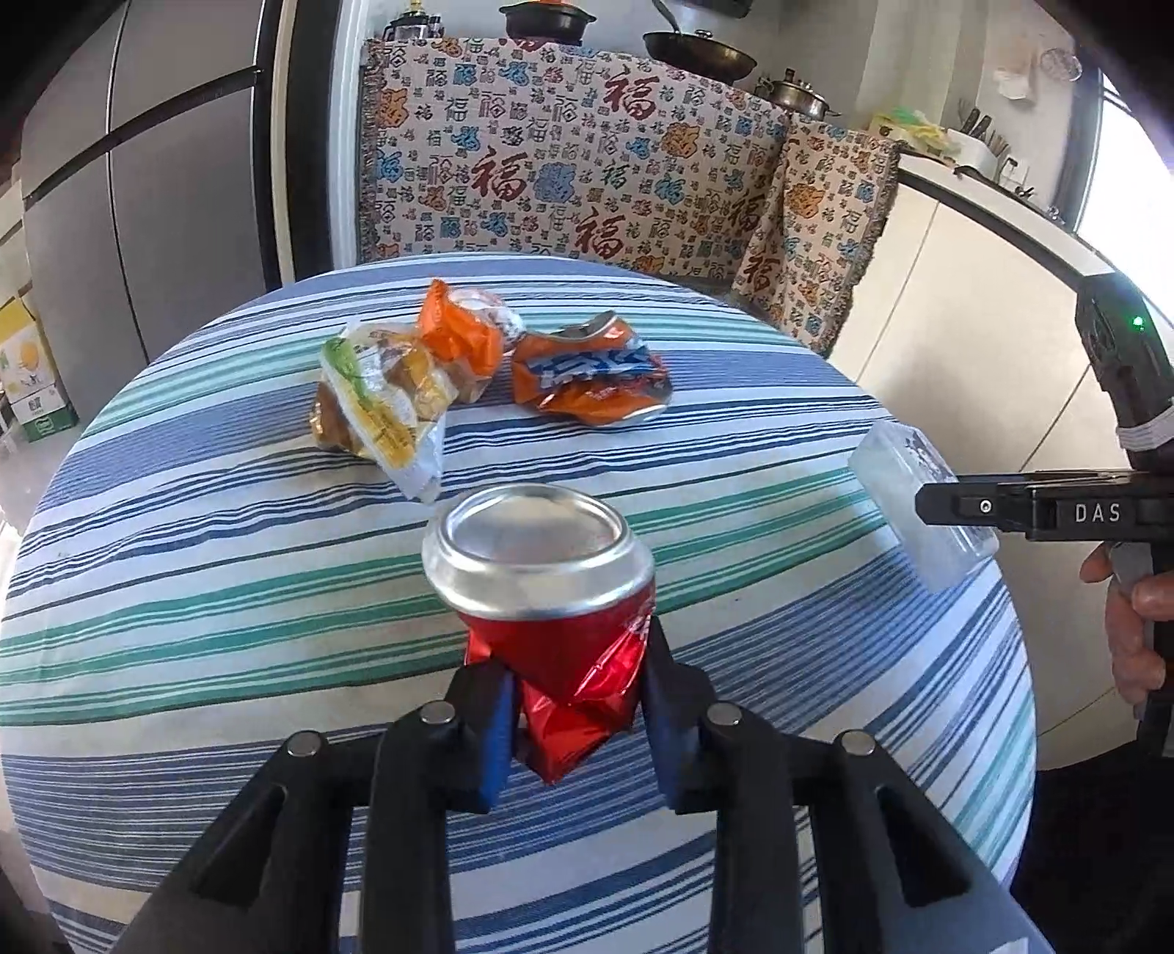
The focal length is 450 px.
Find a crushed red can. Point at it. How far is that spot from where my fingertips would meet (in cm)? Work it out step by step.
Where the fingertips would meet: at (577, 623), depth ≈ 13.1 cm
Crushed red can: at (548, 577), depth ≈ 9.1 cm
Ahead = object depth − fingertip depth = 9.1 − 13.1 = -4.0 cm
Right of the fingertips ≈ -0.6 cm
Down from the fingertips ≈ -2.0 cm
Straight-line distance = √(ahead² + right² + down²) = √((-4.0)² + (-0.6)² + (-2.0)²) = 4.5 cm
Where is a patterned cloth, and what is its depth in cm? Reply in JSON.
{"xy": [218, 588], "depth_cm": 13.1}
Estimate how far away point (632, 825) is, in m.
0.111
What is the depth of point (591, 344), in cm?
21.0
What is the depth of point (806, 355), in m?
0.373
